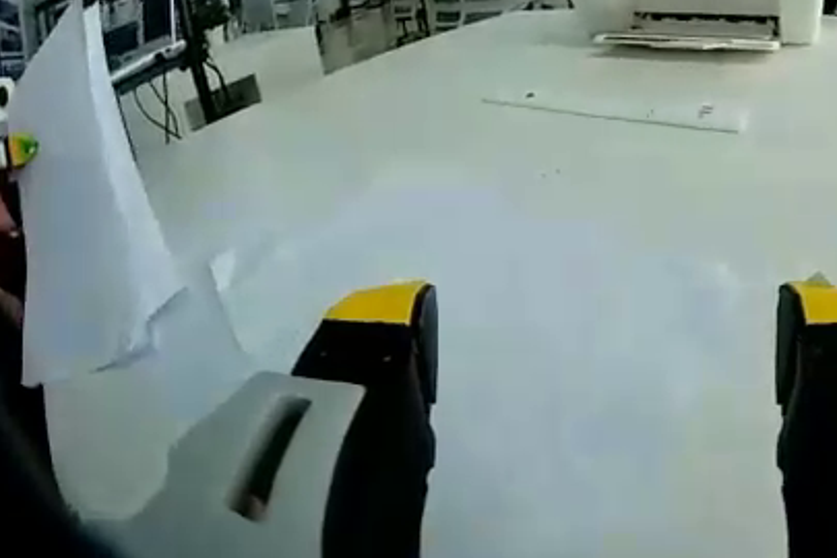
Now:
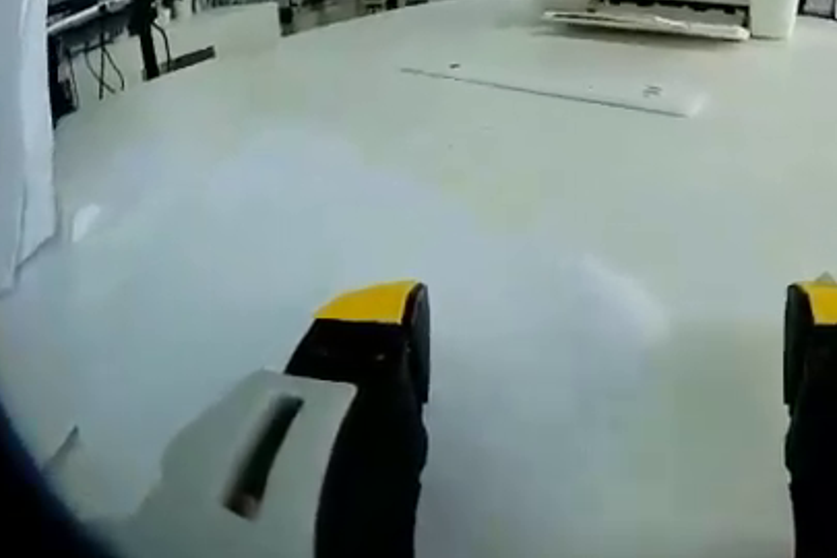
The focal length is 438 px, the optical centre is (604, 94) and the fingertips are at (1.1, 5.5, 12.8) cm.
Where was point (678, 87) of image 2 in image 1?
[725, 104]
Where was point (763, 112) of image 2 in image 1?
[797, 122]
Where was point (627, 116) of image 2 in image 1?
[686, 135]
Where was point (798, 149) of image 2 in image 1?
[826, 154]
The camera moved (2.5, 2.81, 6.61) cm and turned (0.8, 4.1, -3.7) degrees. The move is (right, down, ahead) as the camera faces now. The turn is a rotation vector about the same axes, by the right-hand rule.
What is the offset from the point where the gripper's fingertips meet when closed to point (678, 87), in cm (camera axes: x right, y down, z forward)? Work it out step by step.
Match in image 1: (725, 104)
Lens distortion: small
Corrected for the turn = (725, 104) rotated by (-0.8, -4.1, 3.7) degrees = (691, 117)
Disparity in y = 117 − 87 = 30 px
Pixels from centre = 117 − 94 = 23 px
Depth = (focal length × move down − pixels from centre × move ahead) / disparity = (438 × 2.81 − 23 × 6.61) / 30 = (1230.78 − 152.03) / 30 = 1078.75 / 30 = 36.0 cm
Right of the camera = (x − centre x) × depth / focal length = (678 − 604) × 36.0 / 438 = 6.1 cm
Down from the camera = (y − centre y) × depth / focal length = (87 − 94) × 36.0 / 438 = -0.6 cm
From the fingertips = (right, down, depth) − fingertips = (6.1, -0.6, 36.0) − (1.1, 5.5, 12.8) = (5.0, -6.1, 23.2) cm
If I closed now, would that point be between the fingertips? no
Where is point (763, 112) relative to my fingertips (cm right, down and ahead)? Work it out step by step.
Match in image 1: (797, 122)
Lens distortion: too large to triangulate
Depth ≈ 29.8 cm
Right of the camera ≈ 11.4 cm
Down from the camera ≈ 1.3 cm
From the fingertips = (right, down, depth) − fingertips = (11.4, 1.3, 29.8) − (1.1, 5.5, 12.8) = (10.3, -4.2, 17.0) cm
If I closed now, would that point be between the fingertips? no
